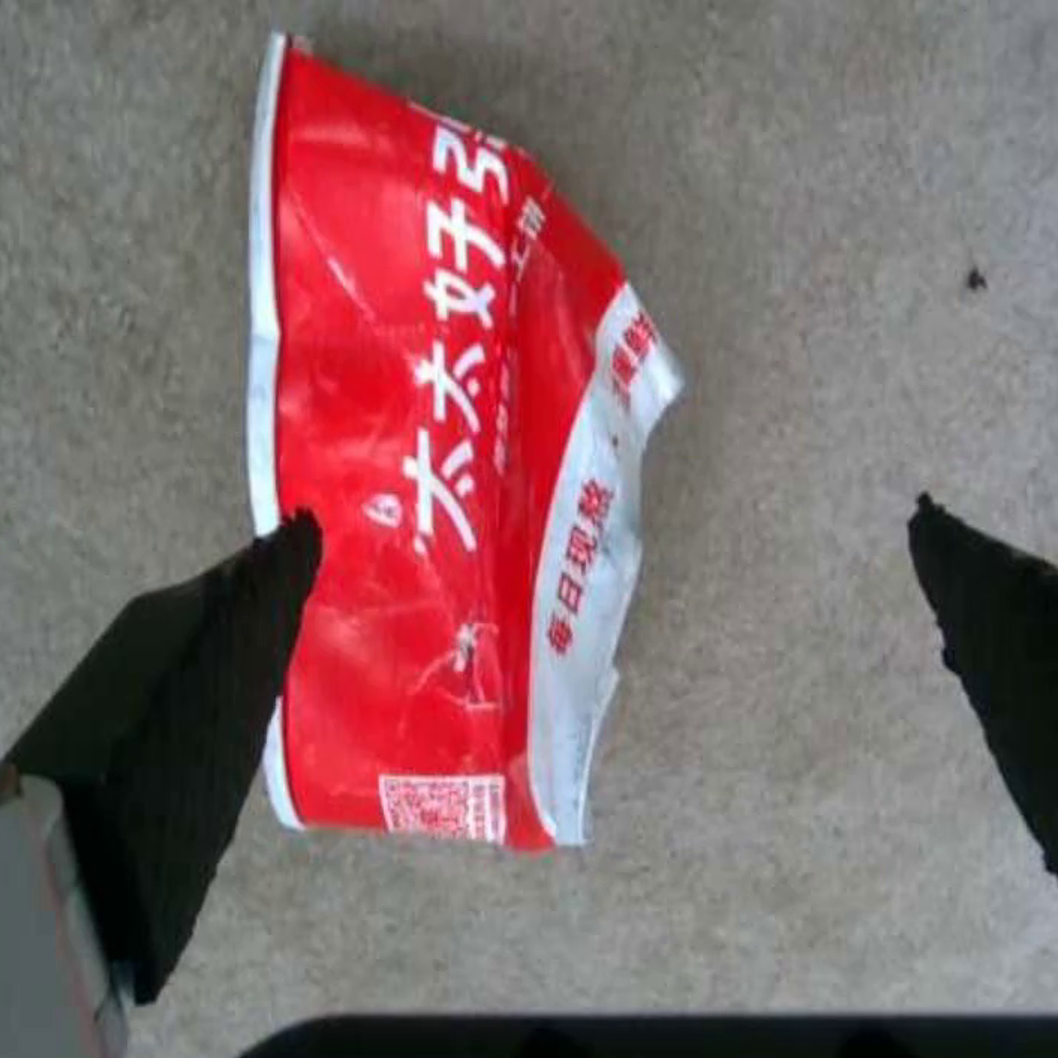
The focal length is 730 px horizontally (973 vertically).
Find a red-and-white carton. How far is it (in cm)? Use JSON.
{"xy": [439, 451], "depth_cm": 18.6}
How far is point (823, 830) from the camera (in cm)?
29.5
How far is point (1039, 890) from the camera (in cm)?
33.6
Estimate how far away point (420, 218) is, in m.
0.162
